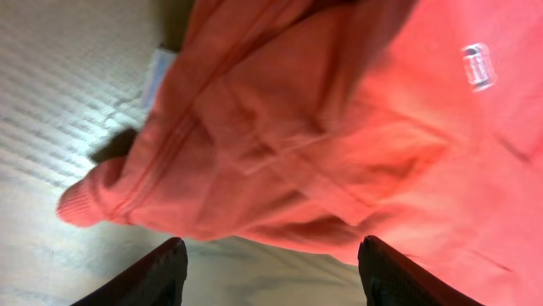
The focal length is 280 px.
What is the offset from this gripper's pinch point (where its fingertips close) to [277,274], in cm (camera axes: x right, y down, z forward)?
(0.5, 6.3, 12.5)

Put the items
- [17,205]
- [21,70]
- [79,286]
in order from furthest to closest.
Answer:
1. [79,286]
2. [17,205]
3. [21,70]

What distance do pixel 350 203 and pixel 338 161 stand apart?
0.110 ft

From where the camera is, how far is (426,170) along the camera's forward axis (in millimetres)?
211

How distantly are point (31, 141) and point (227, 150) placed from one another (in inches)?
3.72

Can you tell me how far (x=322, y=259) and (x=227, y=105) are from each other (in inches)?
6.03

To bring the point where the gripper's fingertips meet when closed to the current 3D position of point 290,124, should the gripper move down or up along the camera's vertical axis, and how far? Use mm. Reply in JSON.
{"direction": "up", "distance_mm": 50}

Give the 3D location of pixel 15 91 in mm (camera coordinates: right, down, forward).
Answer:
(-116, -28, 123)

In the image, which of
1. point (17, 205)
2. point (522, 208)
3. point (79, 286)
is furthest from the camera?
point (522, 208)

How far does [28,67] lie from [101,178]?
0.06 meters

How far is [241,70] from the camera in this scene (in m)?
0.15

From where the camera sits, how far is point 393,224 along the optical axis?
0.750 feet

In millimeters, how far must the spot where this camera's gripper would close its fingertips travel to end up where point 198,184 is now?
75

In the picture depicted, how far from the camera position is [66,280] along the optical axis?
0.17 metres

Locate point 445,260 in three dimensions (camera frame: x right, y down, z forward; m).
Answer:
(0.175, 0.109, 0.278)

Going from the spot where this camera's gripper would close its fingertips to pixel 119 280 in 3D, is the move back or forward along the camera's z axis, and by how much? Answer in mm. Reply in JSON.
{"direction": "back", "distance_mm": 31}

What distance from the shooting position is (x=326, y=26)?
14.9cm

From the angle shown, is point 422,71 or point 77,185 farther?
point 422,71

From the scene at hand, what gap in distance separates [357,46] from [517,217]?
281mm

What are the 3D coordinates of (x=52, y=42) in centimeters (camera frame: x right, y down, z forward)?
(-9.7, -4.9, 12.0)

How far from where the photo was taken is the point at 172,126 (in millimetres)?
146

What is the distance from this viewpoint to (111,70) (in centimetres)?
13.1

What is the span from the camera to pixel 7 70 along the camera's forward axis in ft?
0.39

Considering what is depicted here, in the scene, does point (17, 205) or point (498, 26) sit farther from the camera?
point (498, 26)

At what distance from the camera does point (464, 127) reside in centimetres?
19.9

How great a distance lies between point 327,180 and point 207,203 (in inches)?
3.12

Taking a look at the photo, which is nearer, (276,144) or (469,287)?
(276,144)
